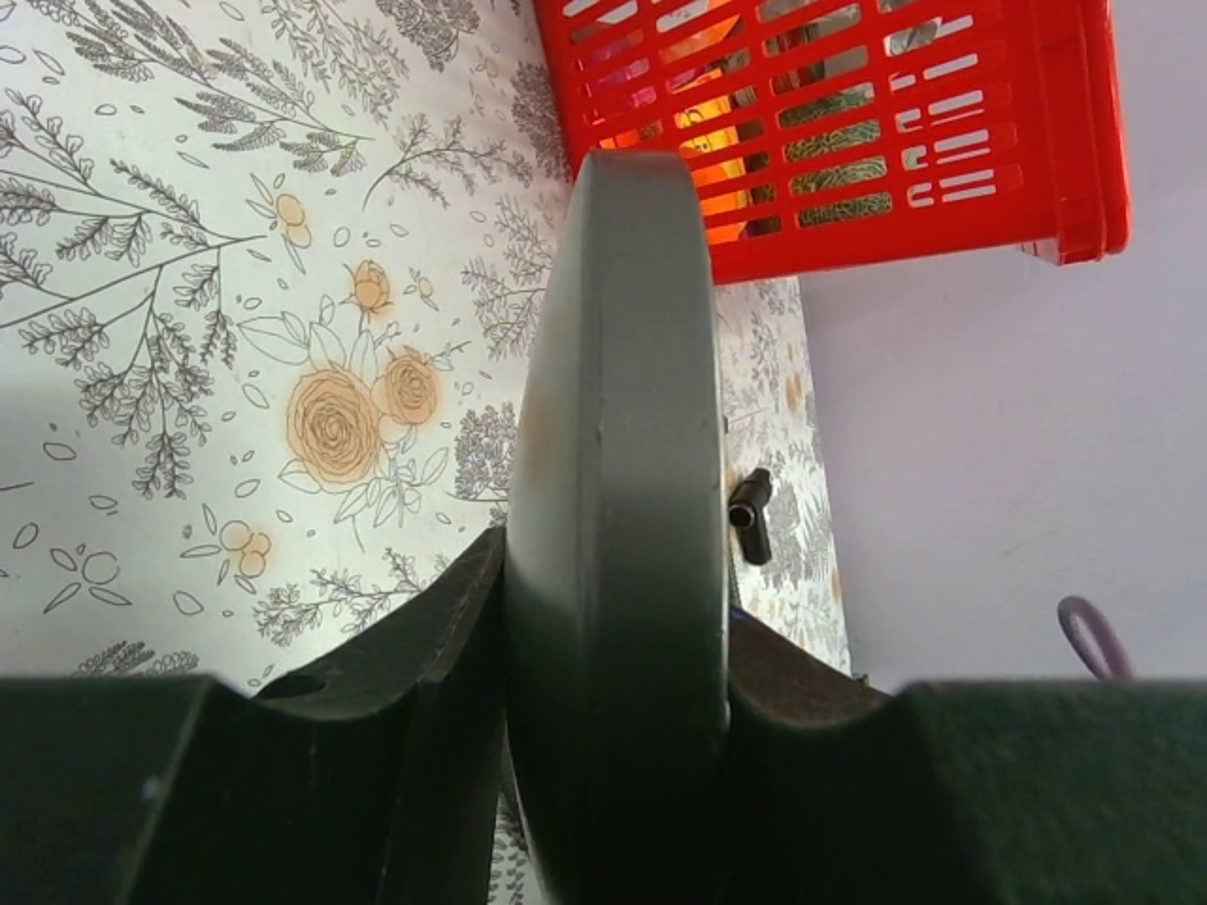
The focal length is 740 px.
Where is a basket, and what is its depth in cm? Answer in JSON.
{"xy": [849, 132], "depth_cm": 32.6}
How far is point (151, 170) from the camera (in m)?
0.200
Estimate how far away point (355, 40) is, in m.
0.274
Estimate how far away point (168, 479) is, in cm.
19.4
